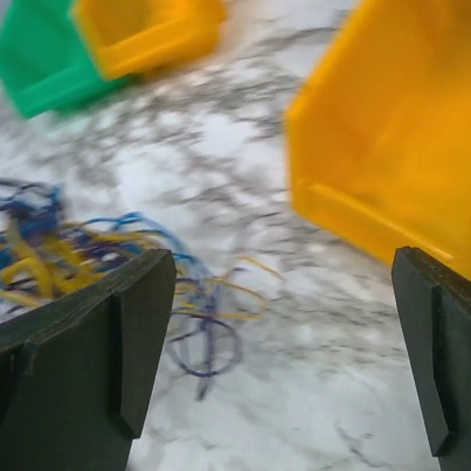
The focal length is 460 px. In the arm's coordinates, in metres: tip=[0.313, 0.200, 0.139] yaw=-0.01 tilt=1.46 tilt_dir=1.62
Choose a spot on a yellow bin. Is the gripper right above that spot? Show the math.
Yellow bin: pixel (149, 12)
Spot straight below the gripper: (386, 350)
Offset right in the picture ≈ -0.214 m
Offset up in the picture ≈ 0.376 m
Picture right, in the arm's axes = (cos(yaw), sin(yaw)) = (cos(-0.01), sin(-0.01)) = (1.000, -0.010)
Picture up, in the arm's axes = (-sin(yaw), cos(yaw)) = (0.010, 1.000)
Move = offset right * picture right + offset up * picture up = -0.214 * (1.000, -0.010) + 0.376 * (0.010, 1.000) = (-0.210, 0.378) m
New position = tip + move = (0.313, 0.200) + (-0.210, 0.378) = (0.103, 0.578) m
Length of the move = sqrt((-0.210)^2 + 0.378^2) = 0.432 m
Lined up (within 0.02 m)? 0.432 >= 0.02, so no
